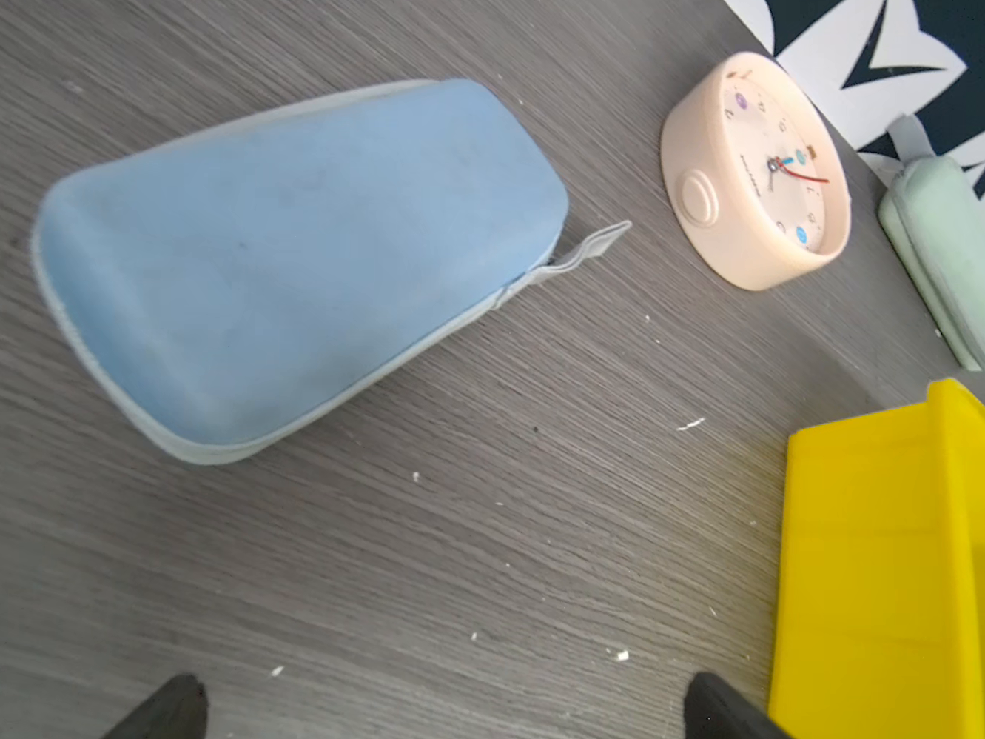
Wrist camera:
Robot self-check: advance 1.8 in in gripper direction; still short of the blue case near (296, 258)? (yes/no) Yes
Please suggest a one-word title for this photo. Tabletop
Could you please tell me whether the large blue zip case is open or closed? It is closed.
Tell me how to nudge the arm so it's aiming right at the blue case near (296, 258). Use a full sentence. Lining the jaws up with the blue case near (296, 258) requires a translation of 1.3 in to the left and 2.6 in up.
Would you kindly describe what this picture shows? A blue zip case, a pale peach clock, a light green case and part of a yellow bin sit on a grey wood-grain surface, with a black and white patterned item in the top corner.
